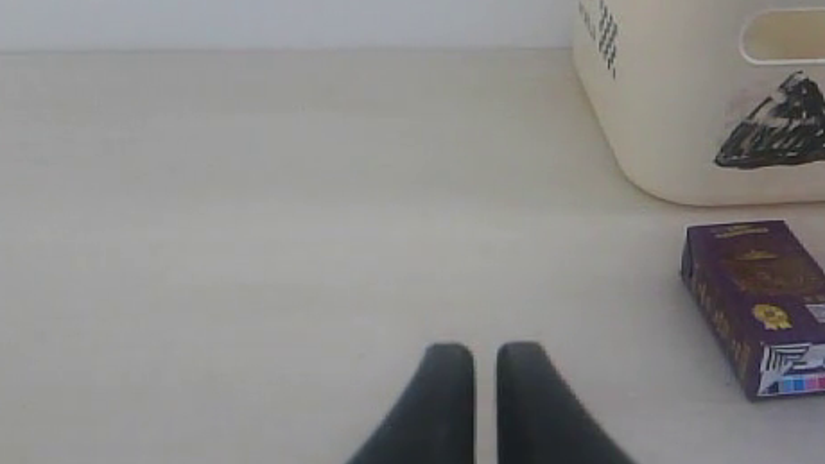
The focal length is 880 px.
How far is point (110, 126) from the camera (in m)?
0.557
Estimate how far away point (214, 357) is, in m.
0.386
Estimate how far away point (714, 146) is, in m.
0.467
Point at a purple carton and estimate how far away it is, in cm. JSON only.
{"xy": [793, 339], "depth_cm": 35.2}
